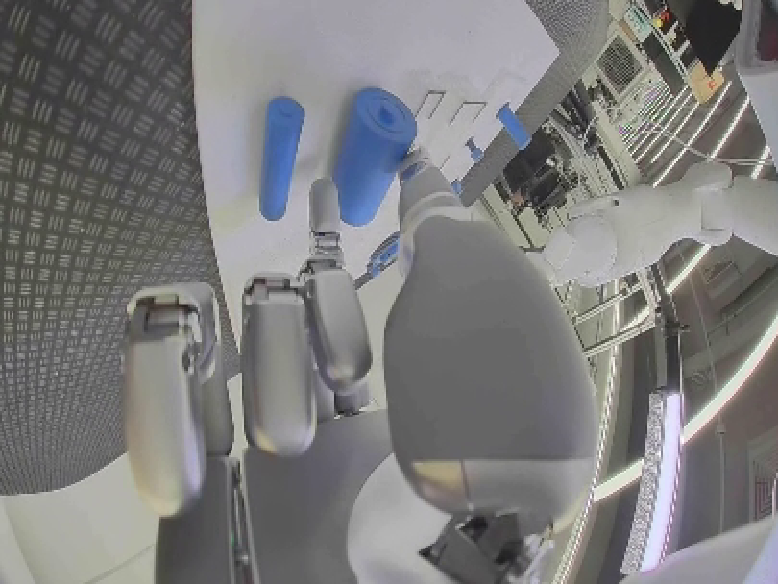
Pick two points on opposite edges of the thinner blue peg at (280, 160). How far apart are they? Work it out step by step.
Physical span ~ 5.0 cm
Edges: (276, 220), (286, 96)
Span in pixels = sqrt((286 - 276)**2 + (220 - 96)**2) = 124 px
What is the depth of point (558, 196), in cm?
172.1
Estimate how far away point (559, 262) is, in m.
0.358
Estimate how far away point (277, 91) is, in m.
0.088
